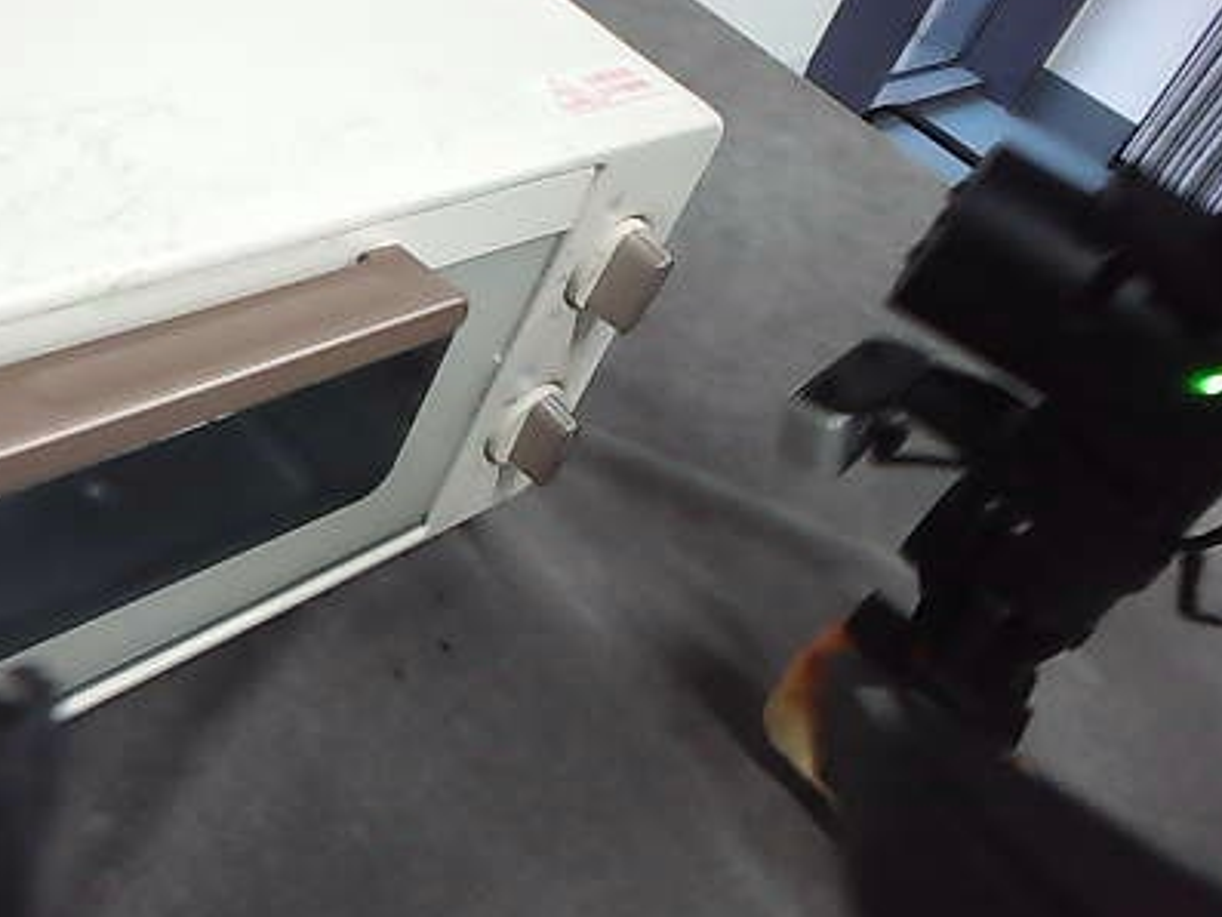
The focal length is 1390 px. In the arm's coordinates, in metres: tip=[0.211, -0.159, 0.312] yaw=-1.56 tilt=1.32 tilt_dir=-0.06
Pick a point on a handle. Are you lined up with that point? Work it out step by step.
Handle: pixel (32, 423)
Going straight down, the gripper lands: below the image
Offset right in the image: about -0.058 m
Offset up in the image: about 0.126 m
Image right, in the arm's axes = (cos(yaw), sin(yaw)) = (cos(-1.56), sin(-1.56)) = (0.011, -1.000)
Image up, in the arm's axes = (-sin(yaw), cos(yaw)) = (1.000, 0.011)
Move = offset right * image right + offset up * image up = -0.058 * (0.011, -1.000) + 0.126 * (1.000, 0.011) = (0.125, 0.059) m
Goal = tip + move = (0.211, -0.159) + (0.125, 0.059) = (0.336, -0.100) m
Length of the move = sqrt(0.125^2 + 0.059^2) = 0.138 m
Lined up (within 0.02 m)? 0.138 >= 0.02, so no
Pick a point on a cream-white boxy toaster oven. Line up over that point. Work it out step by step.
Cream-white boxy toaster oven: pixel (10, 238)
Going straight down, the gripper lands: below the image
Offset right in the image: about -0.072 m
Offset up in the image: about 0.163 m
Image right, in the arm's axes = (cos(yaw), sin(yaw)) = (cos(-1.56), sin(-1.56)) = (0.011, -1.000)
Image up, in the arm's axes = (-sin(yaw), cos(yaw)) = (1.000, 0.011)
Move = offset right * image right + offset up * image up = -0.072 * (0.011, -1.000) + 0.163 * (1.000, 0.011) = (0.162, 0.074) m
Goal = tip + move = (0.211, -0.159) + (0.162, 0.074) = (0.373, -0.085) m
Length of the move = sqrt(0.162^2 + 0.074^2) = 0.178 m
Already lined up (within 0.02 m)? 0.178 >= 0.02, so no
